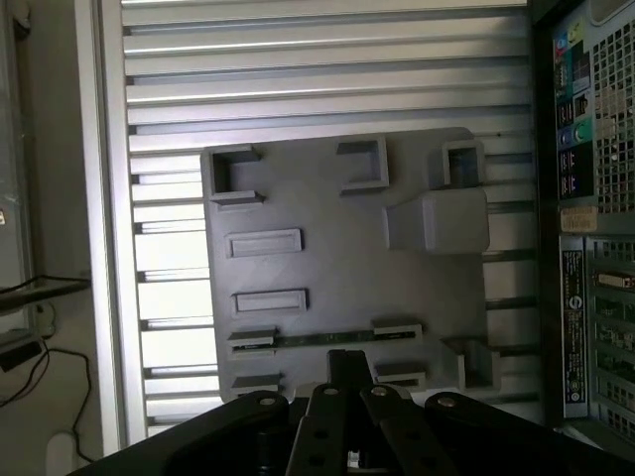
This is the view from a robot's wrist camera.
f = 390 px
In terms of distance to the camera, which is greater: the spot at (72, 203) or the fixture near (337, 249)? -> spot at (72, 203)
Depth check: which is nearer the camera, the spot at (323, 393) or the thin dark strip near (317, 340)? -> spot at (323, 393)
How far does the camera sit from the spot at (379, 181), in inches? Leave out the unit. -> 10.6
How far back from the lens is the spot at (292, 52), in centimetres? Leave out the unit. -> 31.6
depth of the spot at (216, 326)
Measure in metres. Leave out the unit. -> 0.311
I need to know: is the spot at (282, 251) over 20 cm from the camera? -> yes
